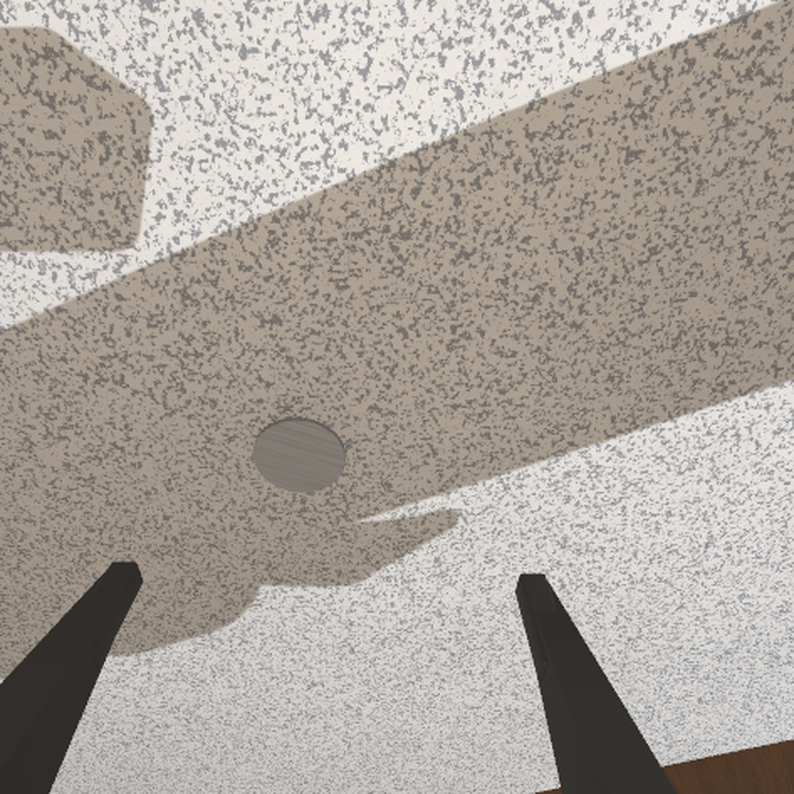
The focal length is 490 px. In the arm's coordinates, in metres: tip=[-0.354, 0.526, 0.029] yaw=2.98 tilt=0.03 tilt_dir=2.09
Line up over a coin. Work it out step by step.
Coin: pixel (299, 455)
Spot straight below the gripper: (336, 498)
Gap right in the image ≈ -0.010 m
Gap up in the image ≈ 0.017 m
Image right, in the arm's axes = (cos(yaw), sin(yaw)) = (cos(2.98), sin(2.98)) = (-0.987, 0.161)
Image up, in the arm's axes = (-sin(yaw), cos(yaw)) = (-0.161, -0.987)
Move = gap right × image right + gap up × image up = -0.010 × (-0.987, 0.161) + 0.017 × (-0.161, -0.987) = (0.007, -0.018) m
Target = tip + move = (-0.354, 0.526) + (0.007, -0.018) = (-0.347, 0.508) m
Distance to move = √(0.007² + (-0.018)²) = 0.019 m
Lined up to begin with (within 0.02 m)? 0.019 < 0.02, so yes
